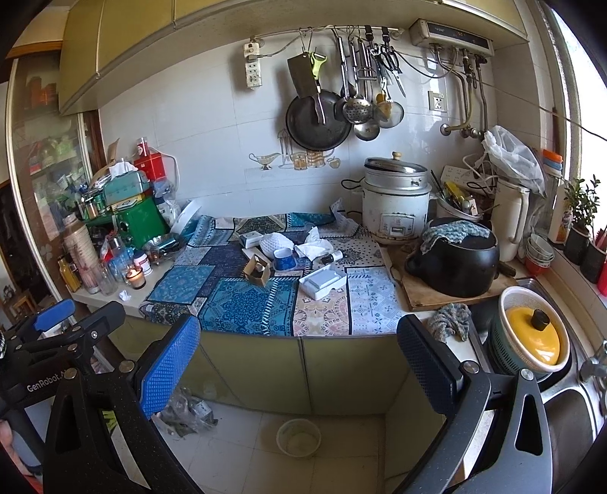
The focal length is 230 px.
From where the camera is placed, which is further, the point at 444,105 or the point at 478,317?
the point at 444,105

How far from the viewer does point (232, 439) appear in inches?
32.17

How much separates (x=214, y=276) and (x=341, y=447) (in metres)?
0.884

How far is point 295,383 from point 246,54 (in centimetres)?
117.4

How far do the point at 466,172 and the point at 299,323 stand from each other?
0.812 metres

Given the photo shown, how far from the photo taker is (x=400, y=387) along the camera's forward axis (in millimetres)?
660

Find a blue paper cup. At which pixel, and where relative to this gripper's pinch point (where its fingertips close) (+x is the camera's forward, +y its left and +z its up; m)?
(285, 259), offset (0.557, 0.035, 0.013)

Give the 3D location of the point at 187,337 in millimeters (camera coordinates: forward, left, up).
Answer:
(95, 51, -40)

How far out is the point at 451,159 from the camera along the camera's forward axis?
0.764 meters

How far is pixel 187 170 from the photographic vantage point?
93.9 cm

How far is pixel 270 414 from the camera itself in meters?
0.944

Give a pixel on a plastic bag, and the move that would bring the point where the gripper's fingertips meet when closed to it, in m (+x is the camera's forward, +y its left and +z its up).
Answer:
(189,412), offset (0.678, 0.495, -0.701)

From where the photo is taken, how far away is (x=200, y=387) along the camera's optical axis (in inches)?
35.07

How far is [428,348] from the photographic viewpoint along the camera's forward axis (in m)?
0.079

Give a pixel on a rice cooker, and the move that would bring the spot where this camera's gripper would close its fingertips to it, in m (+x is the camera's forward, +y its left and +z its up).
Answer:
(394, 201), offset (0.527, -0.296, 0.189)

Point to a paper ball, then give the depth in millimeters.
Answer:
[123,294], 630 millimeters

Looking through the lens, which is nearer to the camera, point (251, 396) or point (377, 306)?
point (377, 306)

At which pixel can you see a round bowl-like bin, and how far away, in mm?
(298,436), 787 mm

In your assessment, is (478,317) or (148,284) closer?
(478,317)

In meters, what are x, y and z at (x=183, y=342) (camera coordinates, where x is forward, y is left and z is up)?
(0.092, 0.052, -0.041)

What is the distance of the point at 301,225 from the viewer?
0.977 meters

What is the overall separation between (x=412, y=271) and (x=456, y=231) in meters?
0.162

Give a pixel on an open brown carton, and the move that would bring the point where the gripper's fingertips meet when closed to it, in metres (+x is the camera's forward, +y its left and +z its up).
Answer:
(258, 269), offset (0.530, 0.111, -0.014)
